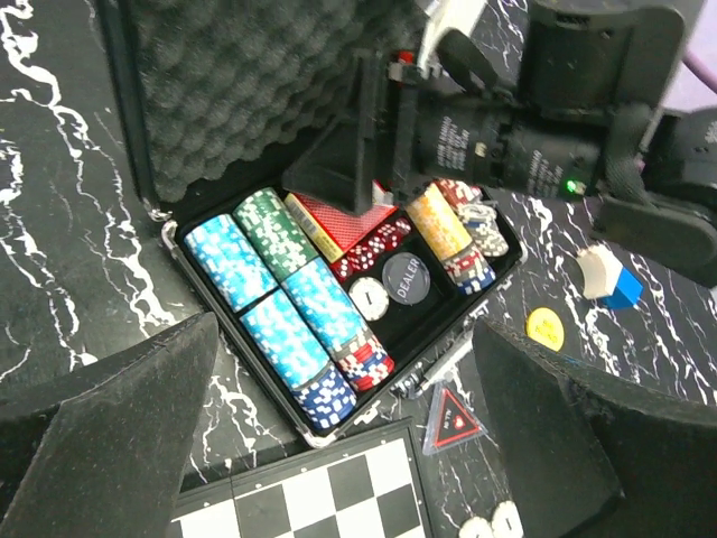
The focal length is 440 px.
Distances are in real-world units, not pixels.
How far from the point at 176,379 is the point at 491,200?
0.396 m

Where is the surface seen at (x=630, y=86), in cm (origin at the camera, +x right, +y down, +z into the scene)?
(12.9, -8.6, 20.0)

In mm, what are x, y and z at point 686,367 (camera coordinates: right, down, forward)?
(447, 125, 576)

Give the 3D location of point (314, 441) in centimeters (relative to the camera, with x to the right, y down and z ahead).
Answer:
(-2.7, 12.6, 32.7)

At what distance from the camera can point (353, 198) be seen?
0.968 feet

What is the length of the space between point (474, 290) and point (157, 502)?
353mm

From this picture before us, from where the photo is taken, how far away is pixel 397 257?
42.1 cm

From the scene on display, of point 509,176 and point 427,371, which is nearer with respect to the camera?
point 509,176

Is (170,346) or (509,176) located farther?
(509,176)

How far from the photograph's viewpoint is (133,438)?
93 millimetres

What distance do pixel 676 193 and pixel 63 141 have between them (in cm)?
40.7

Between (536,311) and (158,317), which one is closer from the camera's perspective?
(158,317)

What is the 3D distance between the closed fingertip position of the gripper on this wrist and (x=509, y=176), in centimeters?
16.3

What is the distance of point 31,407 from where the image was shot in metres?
0.070

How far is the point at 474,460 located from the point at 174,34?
414mm

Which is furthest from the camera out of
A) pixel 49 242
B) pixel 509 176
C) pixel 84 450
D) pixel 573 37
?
pixel 49 242

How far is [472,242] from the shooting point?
41.7 cm

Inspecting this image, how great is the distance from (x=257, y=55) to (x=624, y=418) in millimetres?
249

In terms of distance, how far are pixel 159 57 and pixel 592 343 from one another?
0.524 m

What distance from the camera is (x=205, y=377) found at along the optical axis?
5.47 inches

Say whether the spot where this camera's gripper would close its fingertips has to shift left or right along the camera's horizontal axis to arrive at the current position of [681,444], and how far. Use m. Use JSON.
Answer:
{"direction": "right", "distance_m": 0.045}

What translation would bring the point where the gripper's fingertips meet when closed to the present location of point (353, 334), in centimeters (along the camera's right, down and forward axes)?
(0.4, 3.1, 19.7)

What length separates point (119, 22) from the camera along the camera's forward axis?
167 mm

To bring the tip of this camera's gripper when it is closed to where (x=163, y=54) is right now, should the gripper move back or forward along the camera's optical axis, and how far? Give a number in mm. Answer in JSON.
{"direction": "forward", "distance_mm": 47}

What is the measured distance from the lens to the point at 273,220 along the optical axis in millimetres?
343

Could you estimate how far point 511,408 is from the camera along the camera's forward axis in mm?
114

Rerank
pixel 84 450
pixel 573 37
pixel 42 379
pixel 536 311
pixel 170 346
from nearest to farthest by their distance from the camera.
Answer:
pixel 84 450 → pixel 170 346 → pixel 573 37 → pixel 42 379 → pixel 536 311
